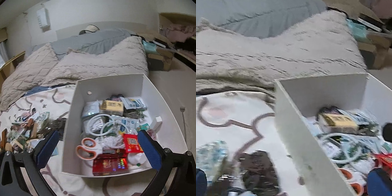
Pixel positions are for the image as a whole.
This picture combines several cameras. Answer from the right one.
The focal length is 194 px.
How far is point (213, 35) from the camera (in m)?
0.681
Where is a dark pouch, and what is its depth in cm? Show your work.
Pixel: (258, 173)
Endpoints: (241, 178), (276, 170)
Size in the image = √((276 − 241)² + (178 − 170)²) = 36 px
Physical size ≈ 6.0 cm
Distance from the camera = focal length × physical size / size in the image = 194 × 6.0 / 36 = 32.3 cm
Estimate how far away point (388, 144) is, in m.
0.377
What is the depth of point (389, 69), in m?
0.867
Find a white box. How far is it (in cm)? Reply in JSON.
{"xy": [309, 151], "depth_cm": 29.0}
